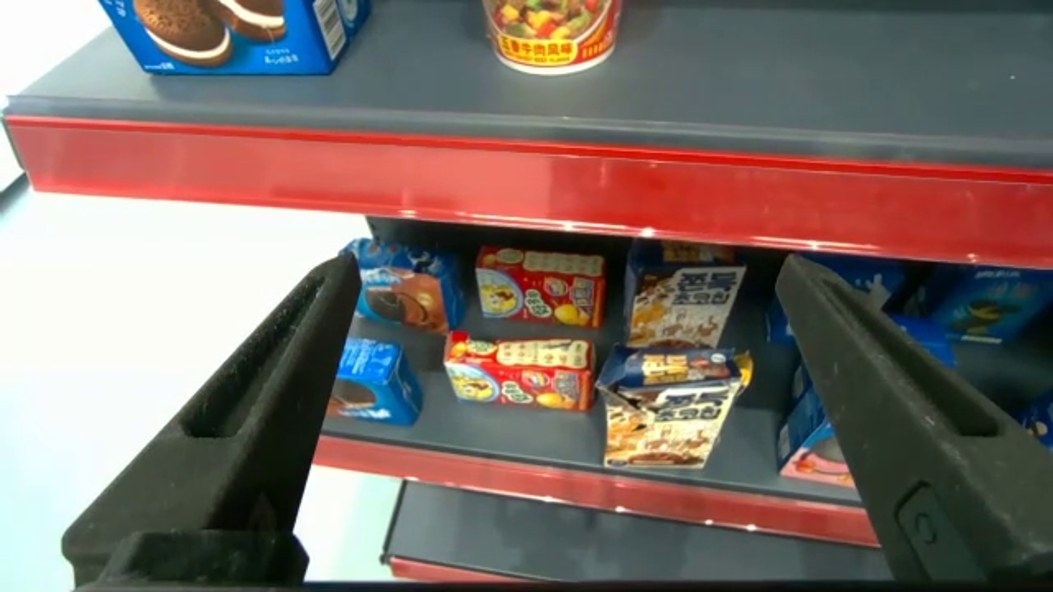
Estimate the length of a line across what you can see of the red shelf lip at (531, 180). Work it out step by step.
Actual size ≈ 3.8 cm
Opposite edges: (528, 226), (534, 144)
Apparent size = √((534 - 528)² + (226 - 144)²) = 82 px
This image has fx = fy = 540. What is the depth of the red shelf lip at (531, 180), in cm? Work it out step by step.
Depth = focal length × actual size / apparent size = 540 × 3.8 / 82 = 25.0 cm
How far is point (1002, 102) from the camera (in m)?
0.226
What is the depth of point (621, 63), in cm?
26.2
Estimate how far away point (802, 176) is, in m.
0.218
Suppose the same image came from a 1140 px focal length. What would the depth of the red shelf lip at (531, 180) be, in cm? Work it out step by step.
Depth = focal length × actual size / apparent size = 1140 × 3.8 / 82 = 52.8 cm
